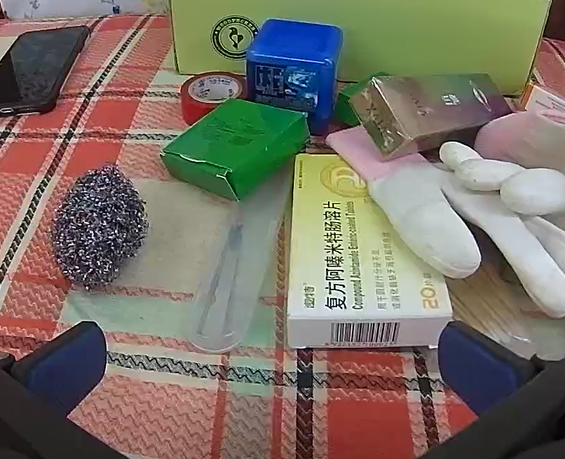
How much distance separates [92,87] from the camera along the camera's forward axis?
36.7cm

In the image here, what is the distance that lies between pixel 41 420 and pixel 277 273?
0.601 feet

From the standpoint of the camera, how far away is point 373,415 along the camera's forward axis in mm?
200

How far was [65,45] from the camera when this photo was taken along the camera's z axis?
0.407 meters

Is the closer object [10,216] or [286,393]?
[286,393]

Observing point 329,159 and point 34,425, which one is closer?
point 34,425

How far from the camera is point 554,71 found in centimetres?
42.0

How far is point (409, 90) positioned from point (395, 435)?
17.8 cm

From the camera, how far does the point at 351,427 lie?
195 mm

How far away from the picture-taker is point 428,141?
266 mm

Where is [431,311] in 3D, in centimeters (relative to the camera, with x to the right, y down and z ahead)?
(5.9, 3.3, 19.9)

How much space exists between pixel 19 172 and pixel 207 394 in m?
0.195

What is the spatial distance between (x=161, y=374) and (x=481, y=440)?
163 millimetres

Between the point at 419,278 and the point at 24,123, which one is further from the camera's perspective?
the point at 24,123

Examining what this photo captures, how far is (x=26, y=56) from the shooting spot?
394 millimetres

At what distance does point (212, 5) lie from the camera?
339 millimetres

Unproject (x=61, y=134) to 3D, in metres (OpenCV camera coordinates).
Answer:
(-0.150, -0.063, 0.327)
